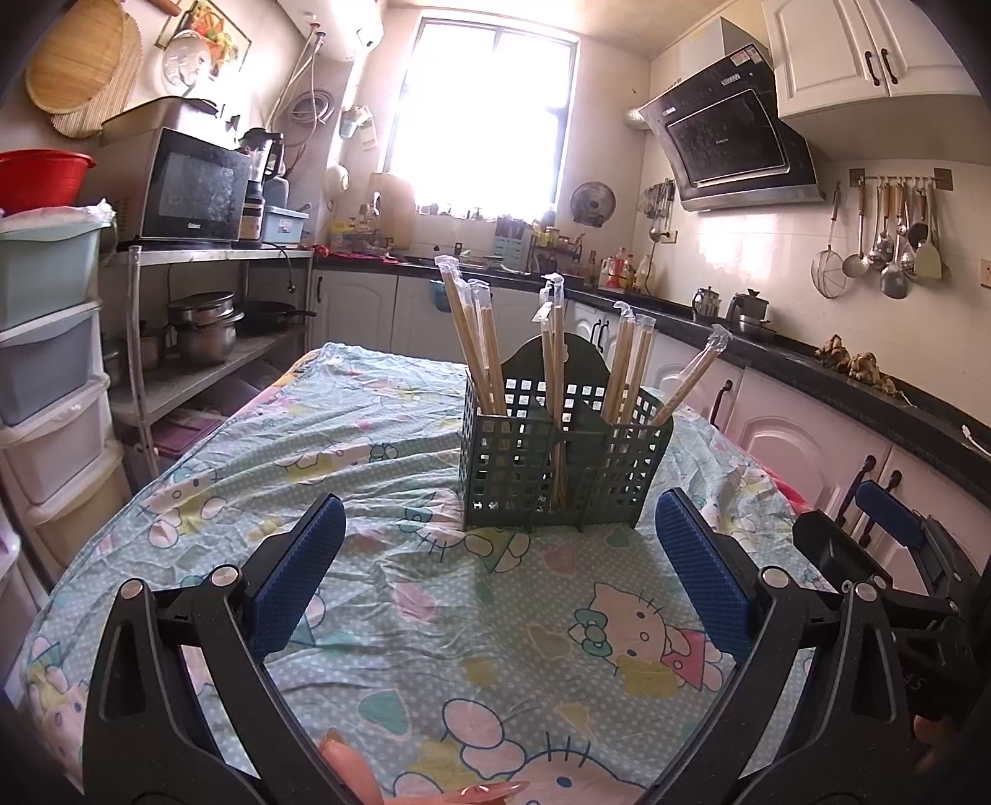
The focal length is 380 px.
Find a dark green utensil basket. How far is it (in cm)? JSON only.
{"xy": [611, 462], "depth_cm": 31.4}
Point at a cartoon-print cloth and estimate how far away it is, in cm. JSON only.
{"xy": [552, 658], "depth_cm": 19.3}
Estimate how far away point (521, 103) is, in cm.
199.9
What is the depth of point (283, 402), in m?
0.48
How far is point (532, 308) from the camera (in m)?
1.81
